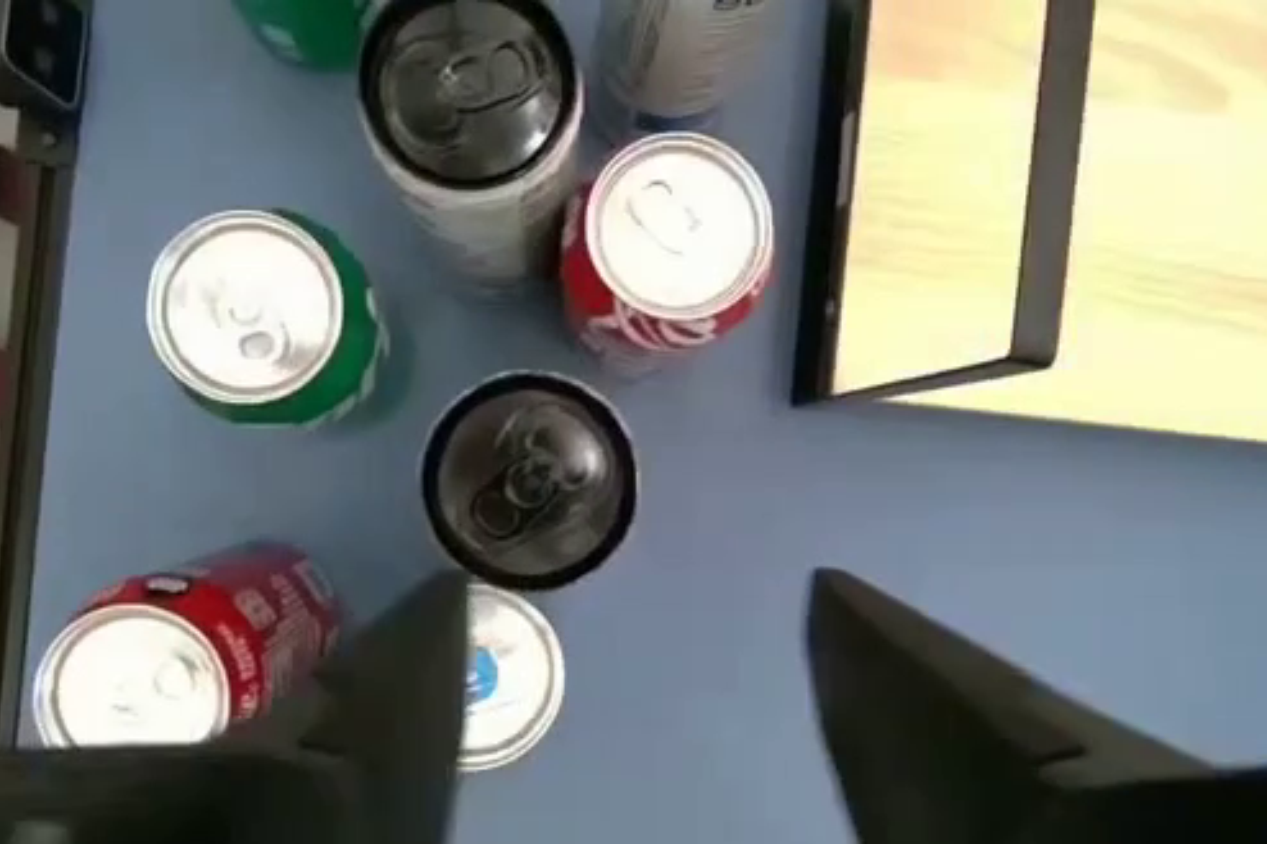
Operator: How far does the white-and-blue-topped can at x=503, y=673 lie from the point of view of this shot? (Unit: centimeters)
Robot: That's 21.3 centimeters.
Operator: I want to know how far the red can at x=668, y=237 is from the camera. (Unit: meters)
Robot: Roughly 0.237 meters from the viewpoint.
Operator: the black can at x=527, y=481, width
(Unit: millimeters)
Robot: It measures about 52 millimeters.
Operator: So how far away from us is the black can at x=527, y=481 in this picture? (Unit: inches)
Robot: About 7.9 inches.
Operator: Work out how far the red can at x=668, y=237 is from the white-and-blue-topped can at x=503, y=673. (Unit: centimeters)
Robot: They're about 12.9 centimeters apart.
